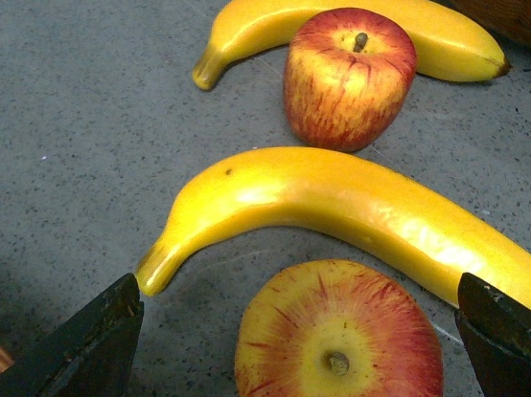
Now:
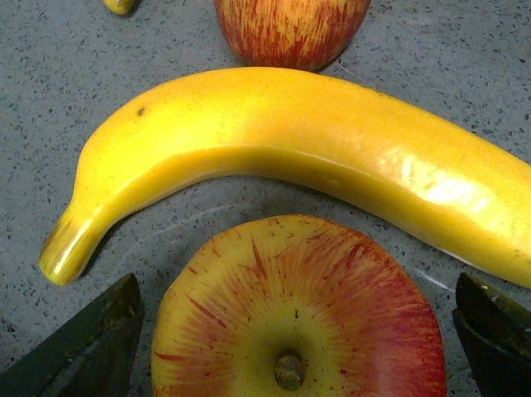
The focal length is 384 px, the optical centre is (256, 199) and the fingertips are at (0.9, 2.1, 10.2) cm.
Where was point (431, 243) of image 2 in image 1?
[438, 294]
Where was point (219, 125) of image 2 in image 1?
[287, 189]
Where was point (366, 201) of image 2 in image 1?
[390, 256]
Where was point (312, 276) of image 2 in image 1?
[358, 301]
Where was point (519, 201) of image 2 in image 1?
[503, 268]
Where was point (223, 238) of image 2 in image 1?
[296, 270]
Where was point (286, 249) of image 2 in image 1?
[341, 281]
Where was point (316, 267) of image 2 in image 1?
[361, 295]
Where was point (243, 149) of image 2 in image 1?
[302, 208]
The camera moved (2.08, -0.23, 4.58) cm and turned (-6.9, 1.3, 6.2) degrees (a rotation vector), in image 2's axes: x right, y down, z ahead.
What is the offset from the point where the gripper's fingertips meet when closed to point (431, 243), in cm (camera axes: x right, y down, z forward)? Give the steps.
In image 1: (438, 294)
Lens distortion: small
With the camera's turn undone = (438, 294) rotated by (6.9, -1.3, -6.2) degrees = (431, 227)
Disparity in y = 227 - 243 = -16 px
Pixels from centre = 227 - 199 = 28 px
Depth = (focal length × move down - pixels from centre × move ahead) / disparity = (384 × (-0.23) - 28 × 4.58) / (-16) = (-88.32 - 128.24) / (-16) = -216.56 / (-16) = 13.5 cm
Right of the camera = (x - centre x) × depth / focal length = (431 - 256) × 13.5 / 384 = 6.2 cm
Down from the camera = (y - centre y) × depth / focal length = (243 - 199) × 13.5 / 384 = 1.5 cm
From the fingertips = (right, down, depth) - fingertips = (6.2, 1.5, 13.5) - (0.9, 2.1, 10.2) = (5.3, -0.6, 3.3) cm
Would closing now pinch that exact spot? no
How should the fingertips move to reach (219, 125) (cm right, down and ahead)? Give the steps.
In image 1: (287, 189)
Lens distortion: small
With the camera's turn undone = (287, 189) rotated by (6.9, -1.3, -6.2) degrees = (275, 140)
Disparity in x = 275 - 219 = 56 px
Pixels from centre = 275 - 256 = 19 px
Depth = (focal length × move right - pixels from centre × move ahead) / disparity = (384 × 2.08 - 19 × 4.58) / 56 = (798.72 - 87.02) / 56 = 711.7 / 56 = 12.7 cm
Right of the camera = (x - centre x) × depth / focal length = (219 - 256) × 12.7 / 384 = -1.2 cm
Down from the camera = (y - centre y) × depth / focal length = (125 - 199) × 12.7 / 384 = -2.4 cm
From the fingertips = (right, down, depth) - fingertips = (-1.2, -2.4, 12.7) - (0.9, 2.1, 10.2) = (-2.1, -4.5, 2.5) cm
Would closing now pinch that exact spot? no
